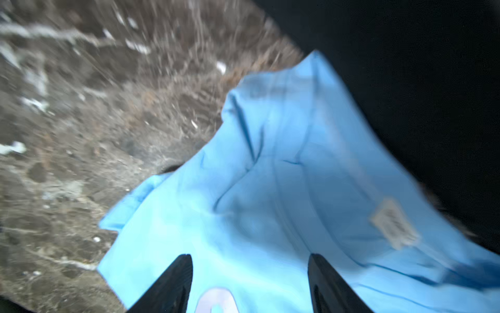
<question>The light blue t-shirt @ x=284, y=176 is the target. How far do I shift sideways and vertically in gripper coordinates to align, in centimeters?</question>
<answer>2.5 centimeters right; 2.3 centimeters up</answer>
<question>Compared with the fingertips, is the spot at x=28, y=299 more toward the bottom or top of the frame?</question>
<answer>bottom</answer>
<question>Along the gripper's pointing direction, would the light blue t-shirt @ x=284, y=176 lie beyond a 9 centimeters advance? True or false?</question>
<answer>false</answer>
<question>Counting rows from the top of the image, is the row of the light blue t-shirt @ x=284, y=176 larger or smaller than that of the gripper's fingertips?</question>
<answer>smaller</answer>
